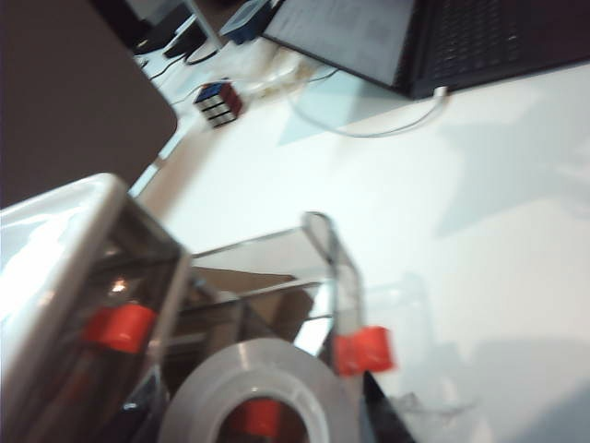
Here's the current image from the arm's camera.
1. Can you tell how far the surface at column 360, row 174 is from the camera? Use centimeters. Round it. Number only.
51
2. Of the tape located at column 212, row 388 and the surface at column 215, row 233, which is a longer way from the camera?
surface at column 215, row 233
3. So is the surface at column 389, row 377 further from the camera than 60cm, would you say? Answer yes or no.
No.
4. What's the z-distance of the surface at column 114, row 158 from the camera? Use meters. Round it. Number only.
0.70
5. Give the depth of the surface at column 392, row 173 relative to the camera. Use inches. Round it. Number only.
19
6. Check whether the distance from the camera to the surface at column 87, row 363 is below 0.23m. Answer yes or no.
Yes.
